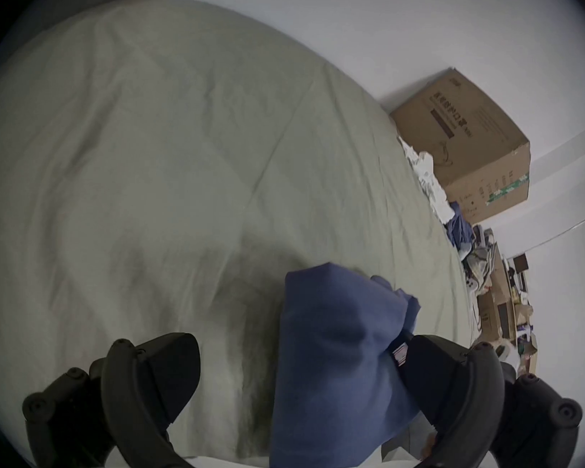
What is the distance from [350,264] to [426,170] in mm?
662

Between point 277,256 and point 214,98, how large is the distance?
204mm

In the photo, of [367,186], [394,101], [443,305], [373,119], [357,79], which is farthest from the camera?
[394,101]

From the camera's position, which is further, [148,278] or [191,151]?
[191,151]

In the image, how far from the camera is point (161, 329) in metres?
0.101

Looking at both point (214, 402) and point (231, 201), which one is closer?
point (214, 402)

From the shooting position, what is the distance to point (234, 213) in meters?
0.163

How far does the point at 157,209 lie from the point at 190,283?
0.059 metres

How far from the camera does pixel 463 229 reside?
709mm

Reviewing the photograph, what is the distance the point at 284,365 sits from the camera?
115 millimetres

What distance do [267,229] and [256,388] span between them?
0.419ft

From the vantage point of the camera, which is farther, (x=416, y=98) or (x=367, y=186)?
(x=416, y=98)

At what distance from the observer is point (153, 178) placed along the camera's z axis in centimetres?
13.2

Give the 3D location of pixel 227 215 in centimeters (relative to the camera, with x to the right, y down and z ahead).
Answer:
(-5.3, -1.5, 15.9)

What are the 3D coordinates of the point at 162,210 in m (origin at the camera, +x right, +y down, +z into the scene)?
(-0.095, -0.018, 0.129)

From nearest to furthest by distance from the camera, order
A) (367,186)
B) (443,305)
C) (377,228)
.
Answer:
1. (377,228)
2. (367,186)
3. (443,305)

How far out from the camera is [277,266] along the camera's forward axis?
16.7 cm

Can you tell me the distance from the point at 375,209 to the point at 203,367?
1.001 feet

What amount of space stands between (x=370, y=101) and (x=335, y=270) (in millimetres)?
930

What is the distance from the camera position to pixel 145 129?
0.458 feet

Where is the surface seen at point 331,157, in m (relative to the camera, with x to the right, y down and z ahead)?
(0.058, -0.117, 0.292)

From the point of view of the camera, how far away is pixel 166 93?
165 millimetres

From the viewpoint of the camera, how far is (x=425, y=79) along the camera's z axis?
723 mm
